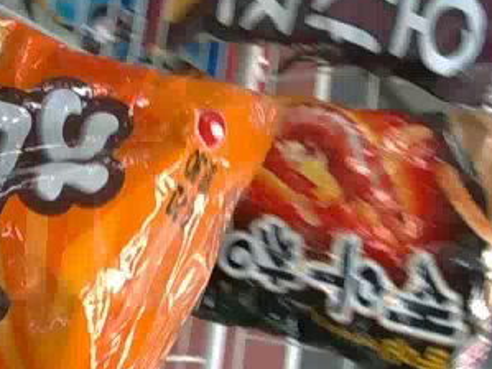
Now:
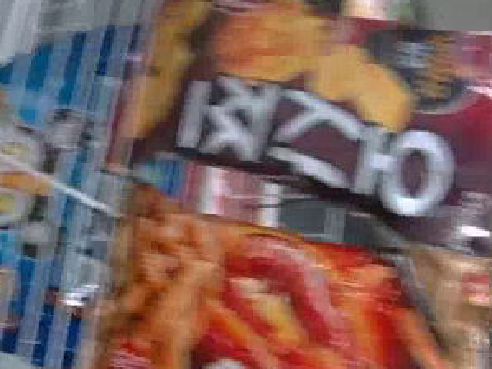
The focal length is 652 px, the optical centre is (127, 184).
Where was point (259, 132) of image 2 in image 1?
[293, 3]
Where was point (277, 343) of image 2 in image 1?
[318, 199]
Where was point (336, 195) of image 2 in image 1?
[370, 57]
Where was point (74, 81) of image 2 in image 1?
out of view
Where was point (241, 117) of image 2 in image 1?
out of view
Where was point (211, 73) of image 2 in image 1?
out of view
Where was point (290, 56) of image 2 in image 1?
out of view
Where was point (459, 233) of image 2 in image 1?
out of view
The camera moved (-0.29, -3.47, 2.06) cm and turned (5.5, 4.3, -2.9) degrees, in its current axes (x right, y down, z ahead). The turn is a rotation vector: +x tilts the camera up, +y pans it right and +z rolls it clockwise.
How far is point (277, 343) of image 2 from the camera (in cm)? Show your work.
Match in image 1: (318, 199)
Lens distortion: small
With the camera's turn undone = (318, 199) rotated by (-5.5, -4.3, 2.9) degrees = (265, 269)
Disparity in y = 269 - 343 = -74 px
Pixels from centre = 269 - 184 = 85 px
Depth = (focal length · move down - pixels from centre · move ahead) / disparity = (652 · (-3.47) - 85 · 2.06) / (-74) = (-2262.44 - 175.1) / (-74) = -2437.54 / (-74) = 32.9 cm
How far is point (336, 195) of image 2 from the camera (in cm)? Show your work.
Match in image 1: (370, 57)
Lens distortion: small
With the camera's turn undone = (370, 57) rotated by (-5.5, -4.3, 2.9) degrees = (317, 134)
Disparity in y = 134 - 195 = -61 px
Pixels from centre = 134 - 184 = -50 px
Depth = (focal length · move down - pixels from centre · move ahead) / disparity = (652 · (-3.47) - (-50) · 2.06) / (-61) = (-2262.44 - (-103)) / (-61) = -2159.44 / (-61) = 35.4 cm
